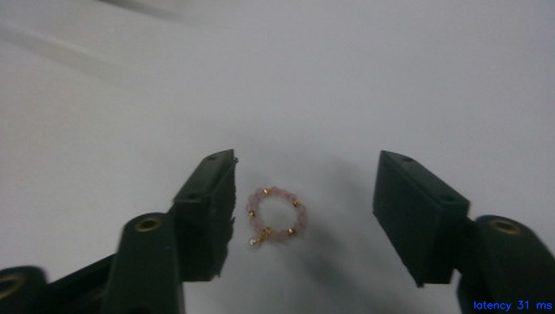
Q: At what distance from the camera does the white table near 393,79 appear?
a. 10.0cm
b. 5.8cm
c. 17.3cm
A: c.
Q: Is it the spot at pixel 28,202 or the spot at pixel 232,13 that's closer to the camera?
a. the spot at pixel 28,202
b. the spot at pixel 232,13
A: a.
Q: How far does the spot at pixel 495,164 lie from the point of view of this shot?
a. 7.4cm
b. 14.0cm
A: b.
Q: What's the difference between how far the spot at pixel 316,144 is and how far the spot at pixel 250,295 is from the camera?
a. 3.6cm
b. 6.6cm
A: a.
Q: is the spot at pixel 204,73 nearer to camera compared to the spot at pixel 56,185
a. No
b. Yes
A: a.
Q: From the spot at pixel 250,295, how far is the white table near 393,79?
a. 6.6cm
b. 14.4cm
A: b.
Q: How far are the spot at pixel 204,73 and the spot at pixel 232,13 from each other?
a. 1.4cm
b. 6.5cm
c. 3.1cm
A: b.
